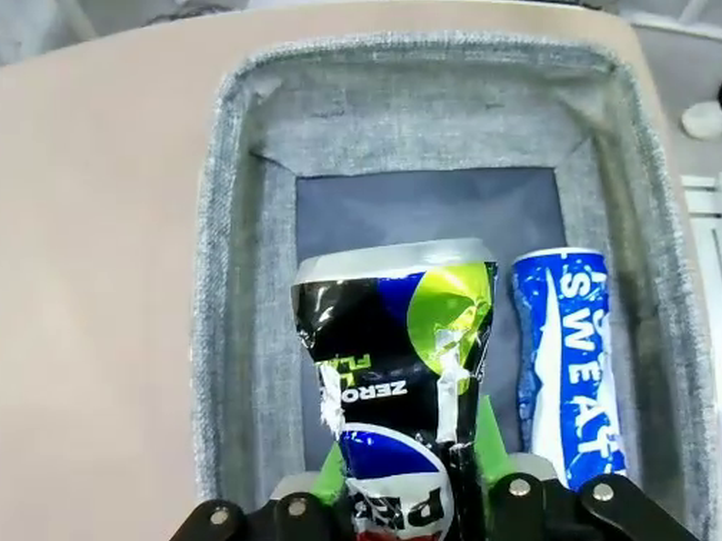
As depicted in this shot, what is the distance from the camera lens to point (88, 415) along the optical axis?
285 millimetres

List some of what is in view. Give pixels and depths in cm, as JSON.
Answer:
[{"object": "crushed can", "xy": [391, 379], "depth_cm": 11.1}, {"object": "Can basket", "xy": [227, 235], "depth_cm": 23.9}]

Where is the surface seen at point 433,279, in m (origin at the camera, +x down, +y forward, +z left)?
(0.002, 0.110, -0.015)

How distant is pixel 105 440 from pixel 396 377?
249mm

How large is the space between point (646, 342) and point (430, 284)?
0.204 metres

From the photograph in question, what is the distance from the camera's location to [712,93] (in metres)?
1.338

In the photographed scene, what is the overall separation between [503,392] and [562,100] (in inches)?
7.00

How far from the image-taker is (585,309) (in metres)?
0.240

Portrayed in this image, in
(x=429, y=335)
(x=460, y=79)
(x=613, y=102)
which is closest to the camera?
(x=429, y=335)

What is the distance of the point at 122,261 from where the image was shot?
314mm

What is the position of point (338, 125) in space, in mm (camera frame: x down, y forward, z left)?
(-89, 309, 14)

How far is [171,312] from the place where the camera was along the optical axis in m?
0.302

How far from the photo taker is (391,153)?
0.312 m

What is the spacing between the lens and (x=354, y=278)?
4.39 inches

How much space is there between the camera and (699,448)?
0.616 feet

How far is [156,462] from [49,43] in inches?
68.13

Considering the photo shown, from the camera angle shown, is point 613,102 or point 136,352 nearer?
point 613,102

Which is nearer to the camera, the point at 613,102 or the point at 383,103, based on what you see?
the point at 613,102
